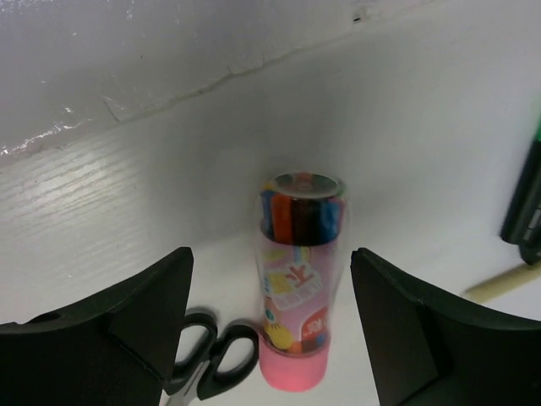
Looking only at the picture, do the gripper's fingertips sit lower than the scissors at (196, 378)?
no
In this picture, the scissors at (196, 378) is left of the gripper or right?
left
